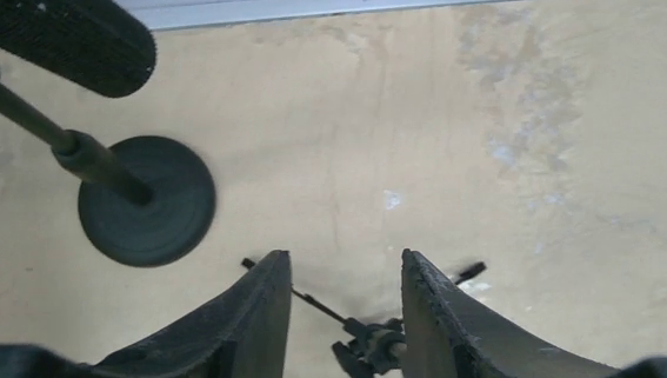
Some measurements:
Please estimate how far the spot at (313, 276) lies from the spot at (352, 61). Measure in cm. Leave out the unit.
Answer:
19.7
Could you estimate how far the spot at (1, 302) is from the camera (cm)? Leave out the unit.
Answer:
40.7
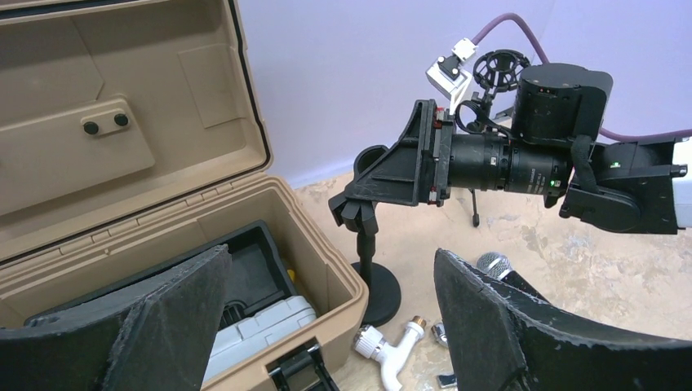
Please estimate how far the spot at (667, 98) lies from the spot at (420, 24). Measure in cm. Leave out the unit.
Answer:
47.5
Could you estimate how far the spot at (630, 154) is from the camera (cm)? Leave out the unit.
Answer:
29.4
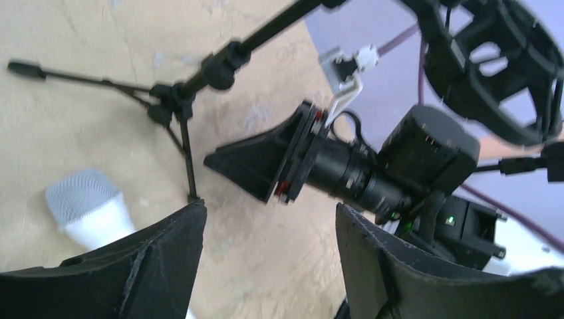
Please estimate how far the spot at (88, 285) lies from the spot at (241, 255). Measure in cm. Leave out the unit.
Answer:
31.5
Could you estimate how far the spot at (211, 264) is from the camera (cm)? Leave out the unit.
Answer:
32.5
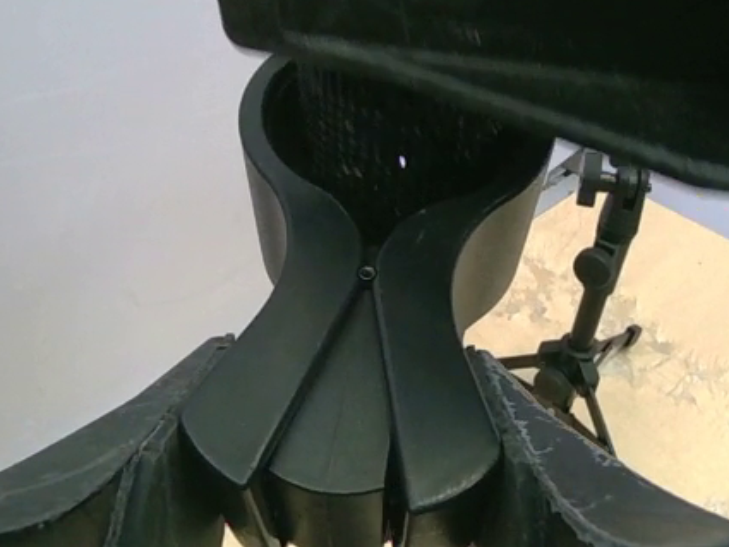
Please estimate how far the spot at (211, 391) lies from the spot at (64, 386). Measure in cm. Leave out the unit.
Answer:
34.3
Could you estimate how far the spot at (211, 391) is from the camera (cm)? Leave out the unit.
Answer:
10.7
